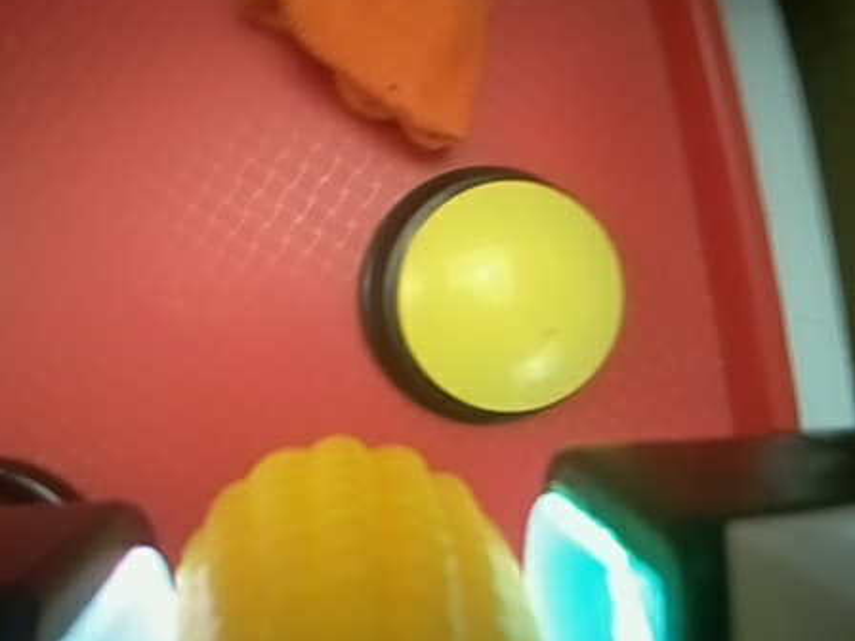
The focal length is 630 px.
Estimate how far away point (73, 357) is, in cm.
21.5
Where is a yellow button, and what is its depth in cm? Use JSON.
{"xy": [510, 281], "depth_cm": 18.5}
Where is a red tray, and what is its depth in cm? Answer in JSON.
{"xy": [79, 205], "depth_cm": 21.4}
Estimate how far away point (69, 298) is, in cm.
21.4
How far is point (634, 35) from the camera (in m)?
0.226
